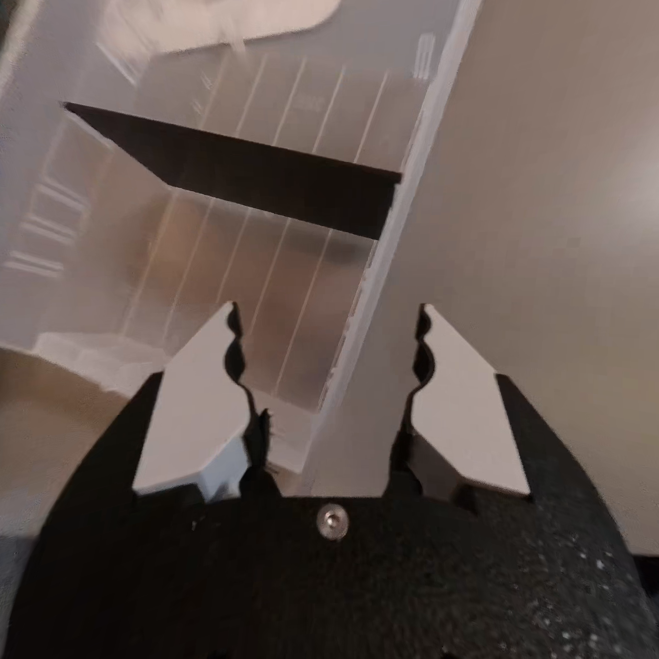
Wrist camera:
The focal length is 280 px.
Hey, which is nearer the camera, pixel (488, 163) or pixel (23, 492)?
pixel (488, 163)
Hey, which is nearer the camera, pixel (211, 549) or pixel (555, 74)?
pixel (211, 549)
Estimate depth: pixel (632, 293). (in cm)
17.0 centimetres
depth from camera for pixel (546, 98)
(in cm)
19.0 centimetres
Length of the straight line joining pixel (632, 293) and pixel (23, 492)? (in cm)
47.2 centimetres
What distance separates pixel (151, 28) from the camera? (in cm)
19.3 centimetres
